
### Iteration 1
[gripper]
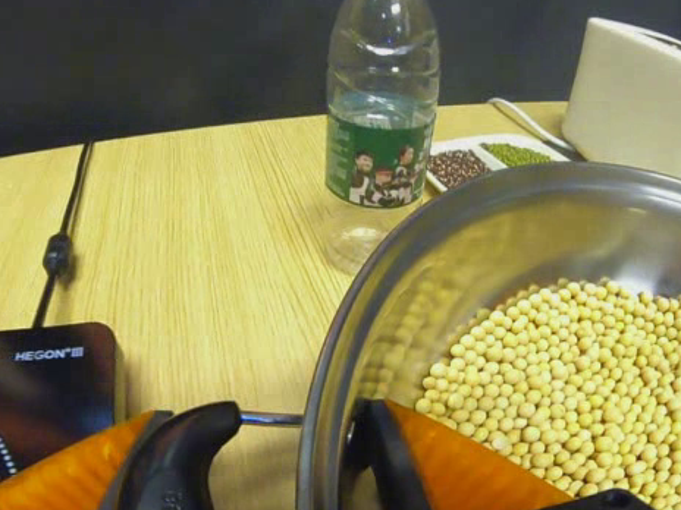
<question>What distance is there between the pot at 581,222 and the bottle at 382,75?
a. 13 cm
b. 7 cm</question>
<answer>a.</answer>
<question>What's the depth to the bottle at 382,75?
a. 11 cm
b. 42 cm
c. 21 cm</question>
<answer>c.</answer>
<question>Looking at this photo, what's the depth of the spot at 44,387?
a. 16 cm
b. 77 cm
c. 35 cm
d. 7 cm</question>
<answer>a.</answer>
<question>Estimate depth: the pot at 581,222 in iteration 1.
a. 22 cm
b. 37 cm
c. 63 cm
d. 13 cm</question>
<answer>a.</answer>
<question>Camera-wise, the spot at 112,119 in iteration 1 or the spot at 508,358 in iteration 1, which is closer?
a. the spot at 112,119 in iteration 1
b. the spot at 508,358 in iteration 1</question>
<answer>b.</answer>

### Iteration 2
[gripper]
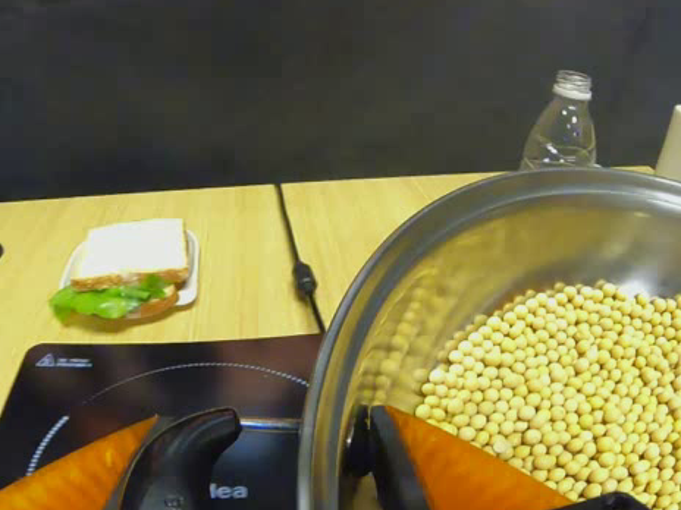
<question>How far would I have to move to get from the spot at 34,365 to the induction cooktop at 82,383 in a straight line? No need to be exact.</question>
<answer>4 cm</answer>
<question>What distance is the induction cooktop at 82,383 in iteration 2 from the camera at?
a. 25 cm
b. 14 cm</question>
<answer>a.</answer>
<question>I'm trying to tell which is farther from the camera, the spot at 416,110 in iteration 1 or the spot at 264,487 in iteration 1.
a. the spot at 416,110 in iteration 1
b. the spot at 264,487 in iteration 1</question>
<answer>a.</answer>
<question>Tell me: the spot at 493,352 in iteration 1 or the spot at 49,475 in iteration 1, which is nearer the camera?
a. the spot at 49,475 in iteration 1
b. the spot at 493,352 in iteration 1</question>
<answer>a.</answer>
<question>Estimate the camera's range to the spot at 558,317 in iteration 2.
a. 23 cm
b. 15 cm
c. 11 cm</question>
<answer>a.</answer>
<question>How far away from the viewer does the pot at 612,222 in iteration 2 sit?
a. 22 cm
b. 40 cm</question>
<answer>a.</answer>
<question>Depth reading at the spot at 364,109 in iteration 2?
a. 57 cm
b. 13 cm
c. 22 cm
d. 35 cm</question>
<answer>a.</answer>
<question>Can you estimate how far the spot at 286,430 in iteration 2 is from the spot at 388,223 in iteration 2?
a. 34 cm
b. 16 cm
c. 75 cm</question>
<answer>a.</answer>
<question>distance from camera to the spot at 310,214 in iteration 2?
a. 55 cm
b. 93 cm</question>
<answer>a.</answer>
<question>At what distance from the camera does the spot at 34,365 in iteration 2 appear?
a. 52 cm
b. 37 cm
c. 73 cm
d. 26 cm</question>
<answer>d.</answer>
